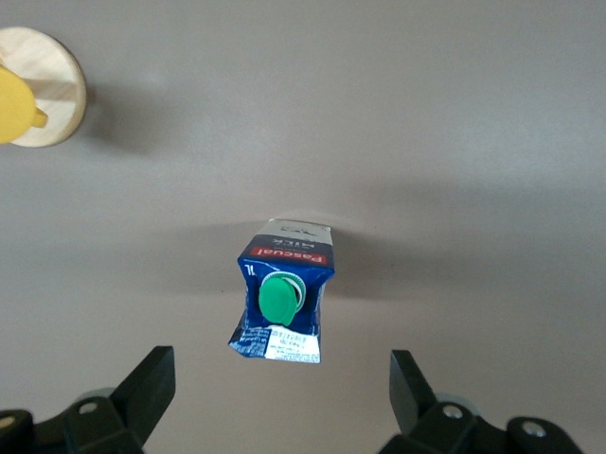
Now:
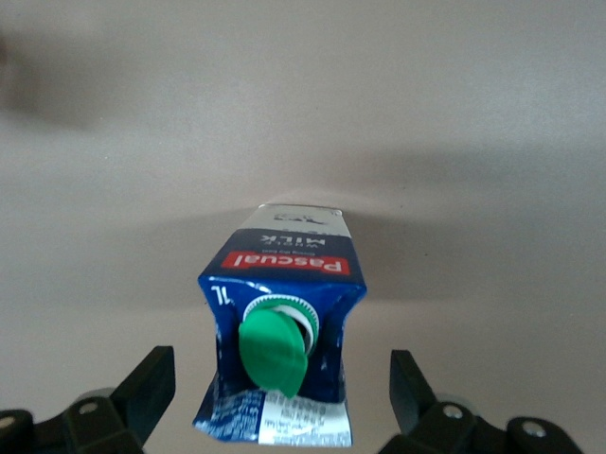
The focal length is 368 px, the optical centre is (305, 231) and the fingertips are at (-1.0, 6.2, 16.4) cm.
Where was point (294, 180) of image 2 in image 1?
[296, 202]
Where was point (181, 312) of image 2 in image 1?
[201, 297]
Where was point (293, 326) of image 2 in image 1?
[291, 288]
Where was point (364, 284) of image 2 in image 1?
[333, 269]
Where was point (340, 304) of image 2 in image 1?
[319, 279]
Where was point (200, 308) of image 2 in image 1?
[215, 295]
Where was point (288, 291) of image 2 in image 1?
[289, 270]
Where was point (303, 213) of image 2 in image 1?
[301, 227]
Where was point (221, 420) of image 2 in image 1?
[245, 342]
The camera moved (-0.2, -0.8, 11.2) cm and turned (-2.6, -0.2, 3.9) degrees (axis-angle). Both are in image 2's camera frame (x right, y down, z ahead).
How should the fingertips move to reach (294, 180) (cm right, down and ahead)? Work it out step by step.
In image 1: (296, 202)
Lens distortion: small
Without the rotation = (296, 202) rotated by (2.6, 0.2, -3.9) degrees = (295, 186)
Parallax in y = 186 - 180 = 6 px, too small to triangulate
Depth by eye ≈ 33.0 cm
Right of the camera = (x - centre x) × depth / focal length = (294 - 305) × 33.0 / 368 = -1.0 cm
Down from the camera = (y - centre y) × depth / focal length = (180 - 231) × 33.0 / 368 = -4.6 cm
Offset = (right, down, depth) - fingertips = (-1.0, -4.6, 33.0) - (-1.0, 6.2, 16.4) = (0.0, -10.8, 16.6) cm
Between the fingers? no
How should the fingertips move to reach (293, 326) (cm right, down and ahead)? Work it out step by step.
In image 1: (291, 288)
Lens distortion: small
Without the rotation = (291, 288) rotated by (2.6, 0.2, -3.9) degrees = (296, 272)
Parallax in y = 272 - 326 = -54 px
Pixels from centre = 272 - 231 = 41 px
Depth = (focal length × move down - pixels from centre × move ahead) / parallax = (368 × (-0.8) - 41 × 11.2) / (-54) = (-294.4 - 459.2) / (-54) = -753.6 / (-54) = 14.0 cm
Right of the camera = (x - centre x) × depth / focal length = (293 - 305) × 14.0 / 368 = -0.5 cm
Down from the camera = (y - centre y) × depth / focal length = (326 - 231) × 14.0 / 368 = 3.6 cm
Offset = (right, down, depth) - fingertips = (-0.5, 3.6, 14.0) - (-1.0, 6.2, 16.4) = (0.5, -2.6, -2.4) cm
Between the fingers? no
